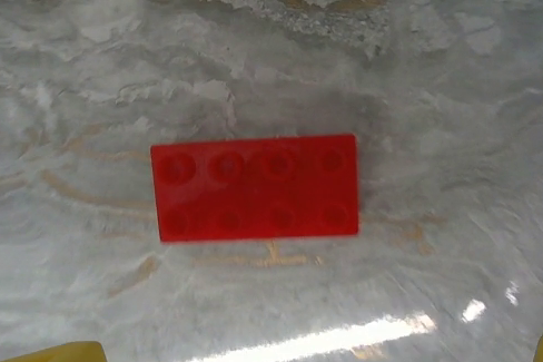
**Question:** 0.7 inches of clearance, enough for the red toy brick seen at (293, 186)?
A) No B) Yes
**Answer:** A

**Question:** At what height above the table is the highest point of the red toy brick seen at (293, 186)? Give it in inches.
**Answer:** 0.8 inches

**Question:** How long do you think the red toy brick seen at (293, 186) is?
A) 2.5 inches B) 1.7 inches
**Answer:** A

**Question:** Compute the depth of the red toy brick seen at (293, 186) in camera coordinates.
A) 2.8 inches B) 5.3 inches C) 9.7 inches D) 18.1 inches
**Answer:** B

